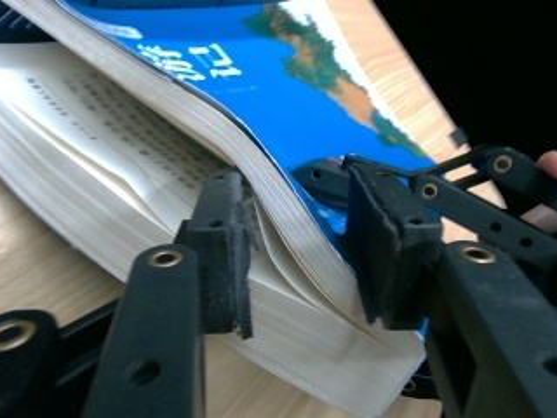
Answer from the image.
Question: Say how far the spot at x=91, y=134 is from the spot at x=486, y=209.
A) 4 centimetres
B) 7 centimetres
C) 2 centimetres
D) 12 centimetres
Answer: D) 12 centimetres

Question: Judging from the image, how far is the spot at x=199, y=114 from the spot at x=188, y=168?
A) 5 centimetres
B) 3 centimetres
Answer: B) 3 centimetres

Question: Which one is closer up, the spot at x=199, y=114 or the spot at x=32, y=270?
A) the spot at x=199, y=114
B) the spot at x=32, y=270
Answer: A) the spot at x=199, y=114

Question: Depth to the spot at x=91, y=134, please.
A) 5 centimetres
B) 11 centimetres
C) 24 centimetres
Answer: B) 11 centimetres

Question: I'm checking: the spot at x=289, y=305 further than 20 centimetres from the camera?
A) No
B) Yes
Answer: A) No

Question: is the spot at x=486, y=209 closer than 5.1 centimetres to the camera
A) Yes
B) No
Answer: B) No

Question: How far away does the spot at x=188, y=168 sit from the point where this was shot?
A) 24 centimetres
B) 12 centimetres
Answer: B) 12 centimetres

